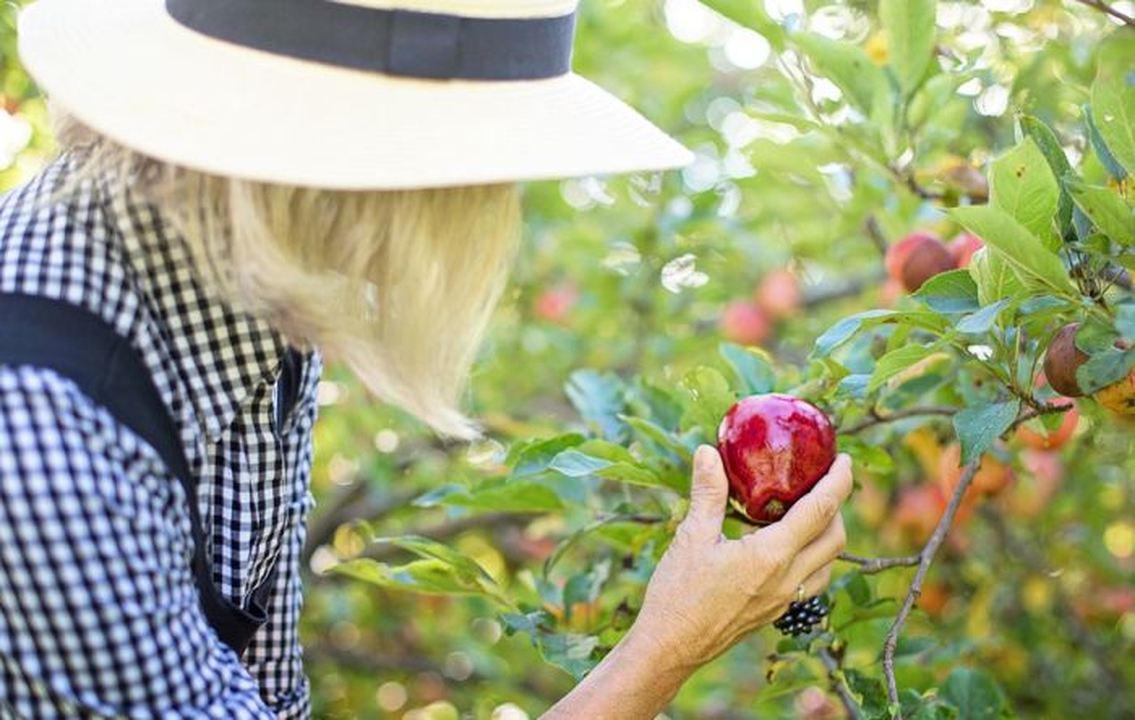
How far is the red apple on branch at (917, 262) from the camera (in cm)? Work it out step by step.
Opposite edges: (889, 277), (948, 245)
Physical span ≈ 7.4 cm
Span in the image = √((948 - 889)² + (277 - 245)²) = 67 px
Focal length ≈ 1440 px
Depth = focal length · physical span / span in the image = 1440 · 7.4 / 67 = 159.0 cm
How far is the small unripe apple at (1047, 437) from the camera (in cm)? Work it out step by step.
Opposite edges: (1025, 446), (1076, 404)
Physical span ≈ 7.0 cm
Span in the image = √((1076 - 1025)² + (446 - 404)²) = 66 px
Depth = focal length · physical span / span in the image = 1440 · 7.0 / 66 = 152.7 cm
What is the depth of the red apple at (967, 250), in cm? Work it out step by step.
Opposite edges: (978, 238), (956, 266)
Physical span ≈ 3.9 cm
Span in the image = √((978 - 956)² + (266 - 238)²) = 36 px
Depth = focal length · physical span / span in the image = 1440 · 3.9 / 36 = 156.0 cm
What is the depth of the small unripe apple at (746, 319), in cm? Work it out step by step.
Opposite edges: (720, 322), (772, 322)
Physical span ≈ 9.6 cm
Span in the image = 772 - 720 = 52 px
Depth = focal length · physical span / span in the image = 1440 · 9.6 / 52 = 265.8 cm
